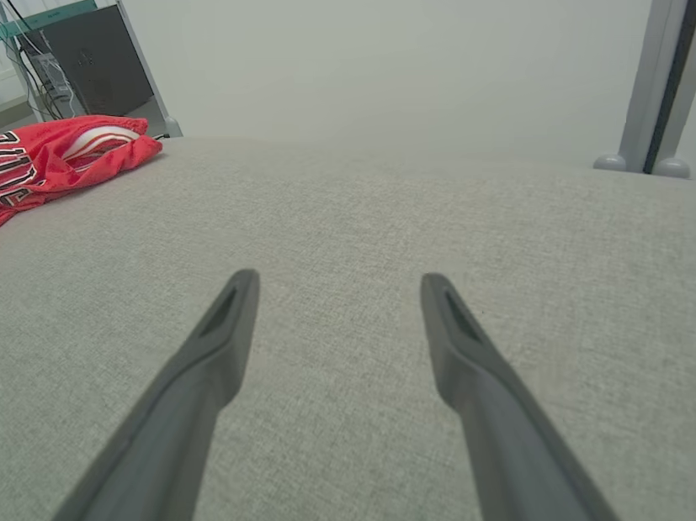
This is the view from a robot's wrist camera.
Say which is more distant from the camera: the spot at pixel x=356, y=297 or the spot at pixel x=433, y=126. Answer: The spot at pixel x=433, y=126.
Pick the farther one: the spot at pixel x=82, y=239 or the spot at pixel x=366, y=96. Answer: The spot at pixel x=366, y=96.
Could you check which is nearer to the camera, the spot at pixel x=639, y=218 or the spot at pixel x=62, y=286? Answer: The spot at pixel x=639, y=218.
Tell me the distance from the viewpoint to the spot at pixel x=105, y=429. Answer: 7.3 inches.
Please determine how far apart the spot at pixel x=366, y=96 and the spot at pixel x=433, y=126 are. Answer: 4.9 inches.
